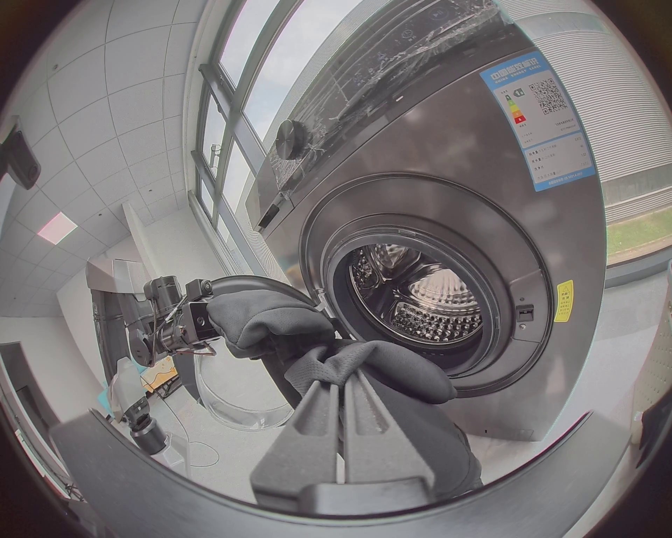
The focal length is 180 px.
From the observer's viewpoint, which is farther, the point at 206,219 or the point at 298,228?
the point at 206,219

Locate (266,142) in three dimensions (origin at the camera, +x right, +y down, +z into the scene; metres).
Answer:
(-0.552, -1.007, 1.212)

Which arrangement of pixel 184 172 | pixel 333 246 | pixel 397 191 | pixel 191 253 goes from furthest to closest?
1. pixel 191 253
2. pixel 184 172
3. pixel 333 246
4. pixel 397 191

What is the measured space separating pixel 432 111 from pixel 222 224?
359.2cm

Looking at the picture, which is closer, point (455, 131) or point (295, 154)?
point (455, 131)

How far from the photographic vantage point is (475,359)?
0.741 ft

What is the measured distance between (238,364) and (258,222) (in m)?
0.35

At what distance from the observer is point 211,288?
9.63 inches

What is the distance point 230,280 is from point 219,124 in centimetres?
218.8

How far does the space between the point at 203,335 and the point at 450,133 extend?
1.115 ft

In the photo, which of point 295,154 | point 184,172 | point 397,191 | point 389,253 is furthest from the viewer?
point 184,172

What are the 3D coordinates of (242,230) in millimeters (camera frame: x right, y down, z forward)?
(-1366, -548, 2438)

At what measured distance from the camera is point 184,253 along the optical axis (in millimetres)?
2902

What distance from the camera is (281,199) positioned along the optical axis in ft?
1.04

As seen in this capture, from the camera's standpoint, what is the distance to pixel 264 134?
1185 mm

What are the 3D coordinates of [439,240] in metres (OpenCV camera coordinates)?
(0.118, -0.033, 0.190)

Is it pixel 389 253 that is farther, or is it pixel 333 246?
pixel 389 253

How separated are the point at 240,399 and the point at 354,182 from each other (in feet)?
1.82

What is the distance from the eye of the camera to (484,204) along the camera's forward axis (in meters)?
0.13

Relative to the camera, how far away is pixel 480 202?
0.14m

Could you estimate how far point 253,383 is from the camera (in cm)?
38.3

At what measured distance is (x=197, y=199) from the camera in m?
3.14

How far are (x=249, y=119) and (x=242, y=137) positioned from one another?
216mm
